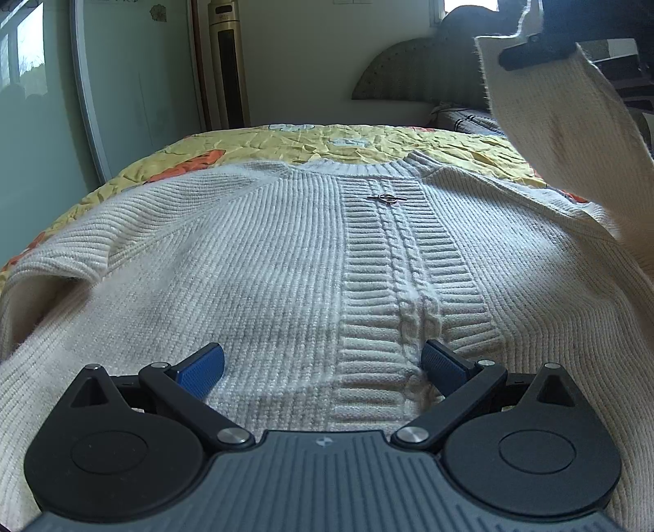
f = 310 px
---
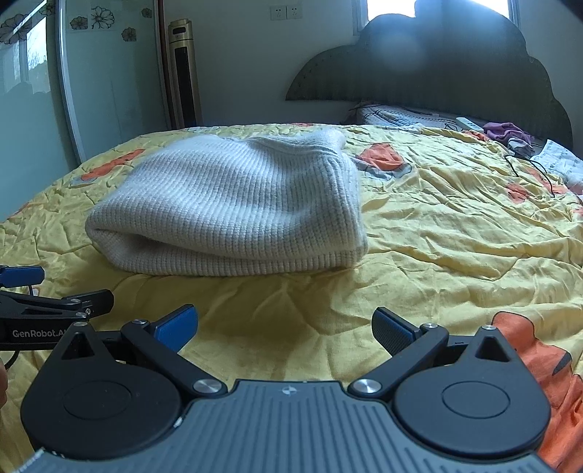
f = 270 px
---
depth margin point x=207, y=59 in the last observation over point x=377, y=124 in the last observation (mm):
329
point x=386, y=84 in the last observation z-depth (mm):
1194
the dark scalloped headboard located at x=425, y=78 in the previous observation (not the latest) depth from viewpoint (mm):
1110
